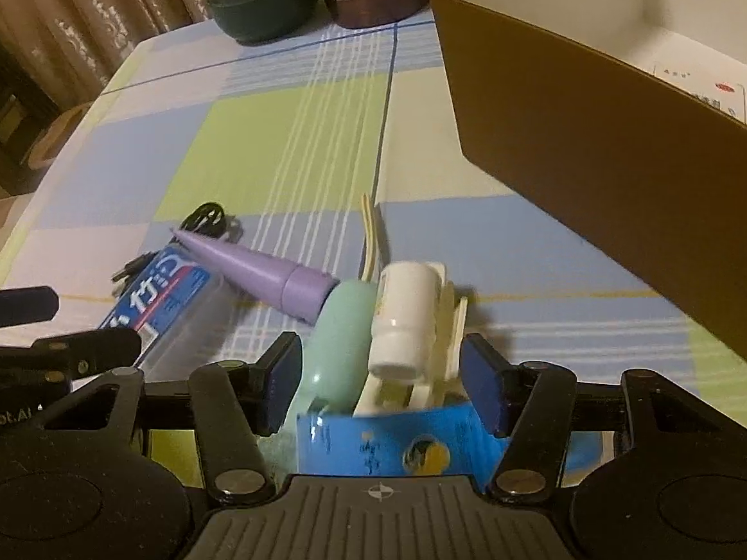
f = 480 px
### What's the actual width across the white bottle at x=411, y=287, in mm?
About 25 millimeters, judging by the image.

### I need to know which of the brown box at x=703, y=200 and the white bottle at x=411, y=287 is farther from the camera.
Looks like the white bottle.

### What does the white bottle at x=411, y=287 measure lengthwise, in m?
Around 0.051 meters, longest side.

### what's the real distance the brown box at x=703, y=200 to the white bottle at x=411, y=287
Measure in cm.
About 12.4 centimeters apart.

